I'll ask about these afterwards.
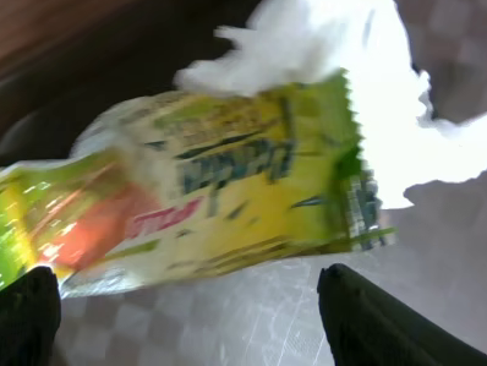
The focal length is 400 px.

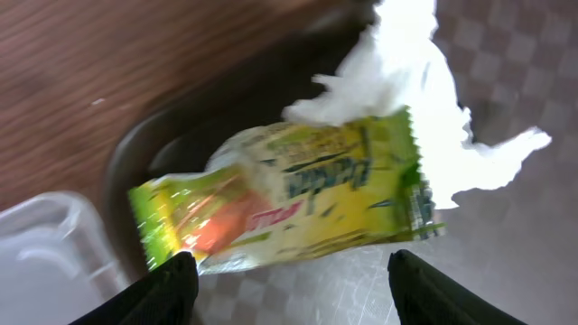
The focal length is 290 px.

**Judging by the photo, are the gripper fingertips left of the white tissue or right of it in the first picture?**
Left

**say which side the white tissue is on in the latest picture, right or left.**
Right

